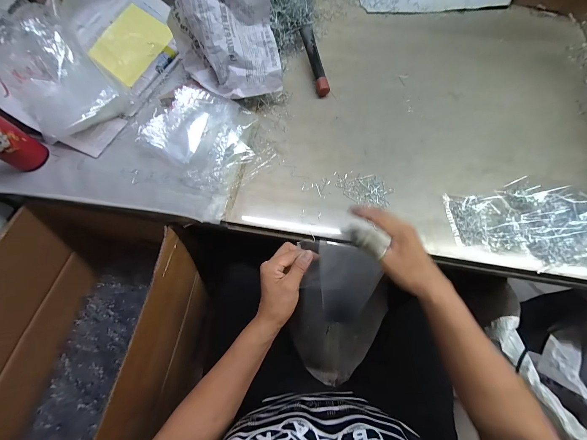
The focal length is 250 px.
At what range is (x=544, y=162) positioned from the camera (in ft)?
1.508

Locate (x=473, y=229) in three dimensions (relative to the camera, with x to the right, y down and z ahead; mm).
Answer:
(302, 16, 418)

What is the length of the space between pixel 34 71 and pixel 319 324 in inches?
43.67

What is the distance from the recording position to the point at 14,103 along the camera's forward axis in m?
0.529

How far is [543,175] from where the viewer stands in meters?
0.449

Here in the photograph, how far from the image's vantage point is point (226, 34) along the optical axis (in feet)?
1.613

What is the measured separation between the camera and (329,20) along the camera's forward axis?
0.678m

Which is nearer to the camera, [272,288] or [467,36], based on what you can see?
[272,288]

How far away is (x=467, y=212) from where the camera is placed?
432 millimetres

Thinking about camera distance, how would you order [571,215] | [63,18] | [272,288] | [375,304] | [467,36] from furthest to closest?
[375,304]
[467,36]
[63,18]
[571,215]
[272,288]

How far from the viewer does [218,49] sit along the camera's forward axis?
0.495 meters

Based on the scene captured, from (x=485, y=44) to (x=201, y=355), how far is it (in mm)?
1058

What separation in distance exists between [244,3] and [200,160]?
316 millimetres

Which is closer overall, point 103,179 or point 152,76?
point 103,179

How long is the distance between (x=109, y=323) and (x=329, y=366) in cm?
78.4

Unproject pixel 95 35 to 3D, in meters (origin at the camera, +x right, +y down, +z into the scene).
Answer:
(-0.466, -0.436, 0.587)

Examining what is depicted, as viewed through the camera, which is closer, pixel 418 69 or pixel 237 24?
pixel 237 24

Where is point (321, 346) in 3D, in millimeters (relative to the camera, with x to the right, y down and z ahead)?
(115, 510, 1006)

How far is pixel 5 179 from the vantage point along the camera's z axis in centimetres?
51.2

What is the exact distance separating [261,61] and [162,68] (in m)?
0.273

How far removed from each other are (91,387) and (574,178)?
1.104m

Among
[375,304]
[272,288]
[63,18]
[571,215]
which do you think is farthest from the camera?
[375,304]

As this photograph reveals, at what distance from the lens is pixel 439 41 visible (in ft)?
2.031
